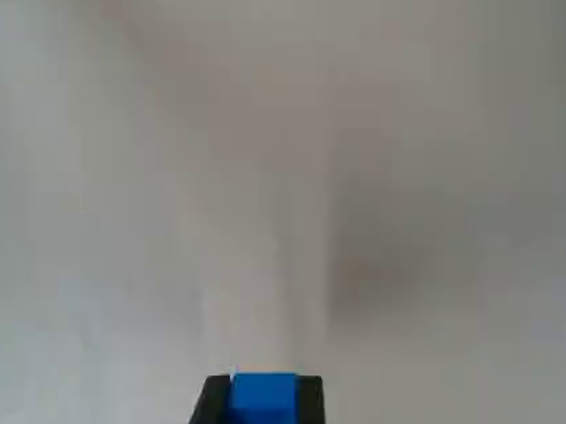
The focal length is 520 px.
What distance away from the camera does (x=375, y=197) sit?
0.210 m

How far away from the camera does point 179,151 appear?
0.216 metres

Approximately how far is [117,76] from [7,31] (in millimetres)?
53

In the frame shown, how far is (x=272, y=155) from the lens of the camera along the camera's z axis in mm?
214

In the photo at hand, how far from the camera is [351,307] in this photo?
0.210m

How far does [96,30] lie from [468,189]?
0.552 feet

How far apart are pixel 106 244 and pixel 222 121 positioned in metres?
0.070

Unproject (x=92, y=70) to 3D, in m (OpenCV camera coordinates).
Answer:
(-0.080, -0.059, 0.221)

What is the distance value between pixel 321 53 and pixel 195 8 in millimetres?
56

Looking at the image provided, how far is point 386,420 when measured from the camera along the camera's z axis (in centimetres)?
20.8

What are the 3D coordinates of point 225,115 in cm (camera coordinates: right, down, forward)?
(-2.4, -4.0, 21.6)

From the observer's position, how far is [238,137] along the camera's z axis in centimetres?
21.5

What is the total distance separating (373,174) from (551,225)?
0.244 feet

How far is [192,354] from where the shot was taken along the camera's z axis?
21.6 centimetres

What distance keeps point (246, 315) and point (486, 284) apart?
9.7cm

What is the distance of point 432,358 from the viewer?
0.679ft

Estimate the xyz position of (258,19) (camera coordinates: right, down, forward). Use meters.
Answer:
(-0.010, -0.080, 0.217)

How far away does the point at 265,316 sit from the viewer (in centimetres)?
21.3
